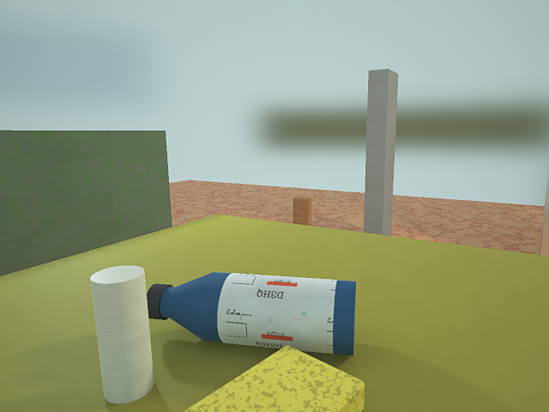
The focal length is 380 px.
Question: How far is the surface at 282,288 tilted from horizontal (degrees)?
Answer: about 25 degrees

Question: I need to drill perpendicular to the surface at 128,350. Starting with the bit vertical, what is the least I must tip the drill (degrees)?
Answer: about 90 degrees

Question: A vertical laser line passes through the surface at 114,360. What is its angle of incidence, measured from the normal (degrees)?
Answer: about 90 degrees

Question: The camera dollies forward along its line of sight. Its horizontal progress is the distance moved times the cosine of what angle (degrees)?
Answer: about 11 degrees

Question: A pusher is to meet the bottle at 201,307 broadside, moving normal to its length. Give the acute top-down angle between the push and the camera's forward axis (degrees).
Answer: about 13 degrees

